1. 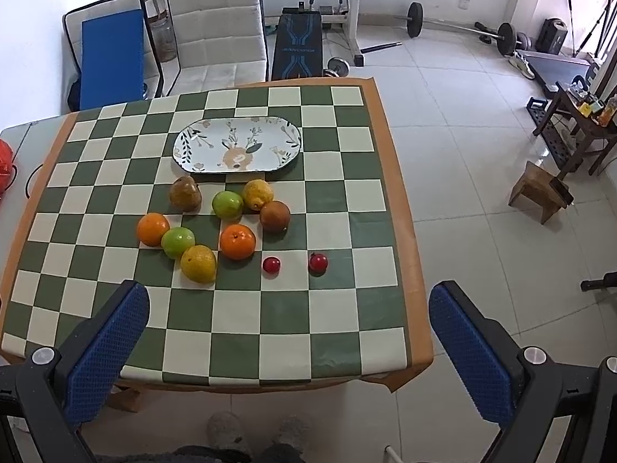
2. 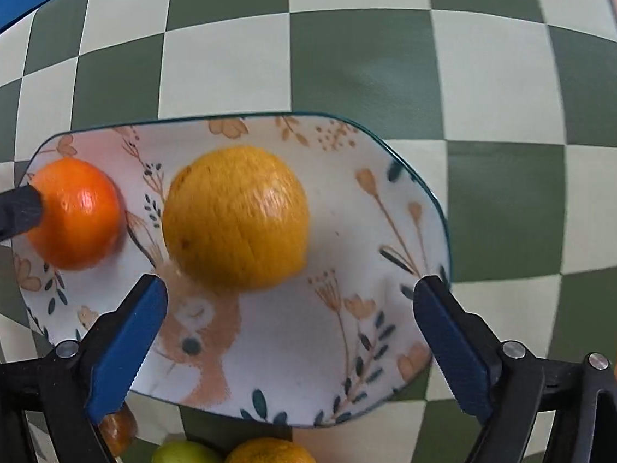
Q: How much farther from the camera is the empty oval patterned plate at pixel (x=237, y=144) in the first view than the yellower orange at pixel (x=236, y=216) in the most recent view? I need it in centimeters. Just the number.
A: 61.5
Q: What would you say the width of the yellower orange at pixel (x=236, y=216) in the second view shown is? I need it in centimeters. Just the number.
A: 5.6
